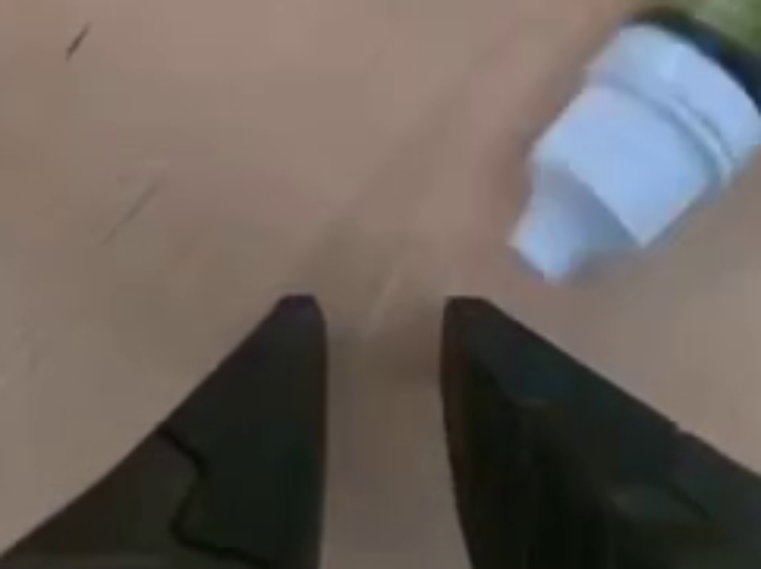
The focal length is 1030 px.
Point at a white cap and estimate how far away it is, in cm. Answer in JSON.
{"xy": [655, 136], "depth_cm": 9.8}
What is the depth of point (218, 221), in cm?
11.0
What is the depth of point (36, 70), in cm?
11.2
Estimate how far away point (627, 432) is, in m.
0.07
